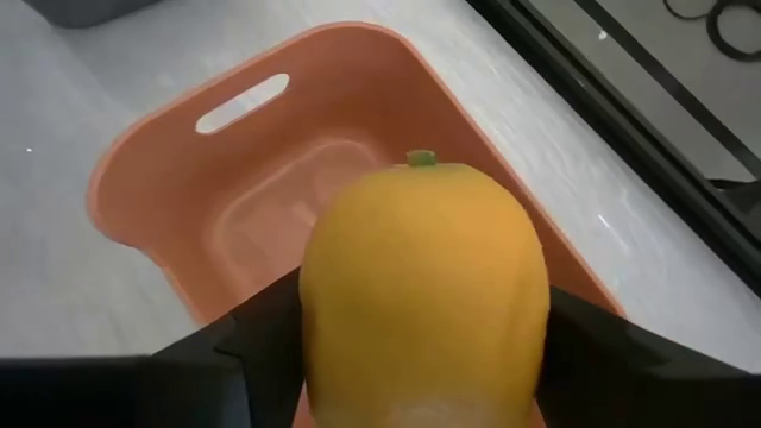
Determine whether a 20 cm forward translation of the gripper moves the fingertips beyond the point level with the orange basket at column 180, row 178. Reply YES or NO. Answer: YES.
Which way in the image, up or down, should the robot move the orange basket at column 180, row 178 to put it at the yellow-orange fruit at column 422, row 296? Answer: down
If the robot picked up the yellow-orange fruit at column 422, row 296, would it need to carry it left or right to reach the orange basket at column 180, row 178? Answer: left
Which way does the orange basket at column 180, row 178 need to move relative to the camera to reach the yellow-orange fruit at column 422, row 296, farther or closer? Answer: closer
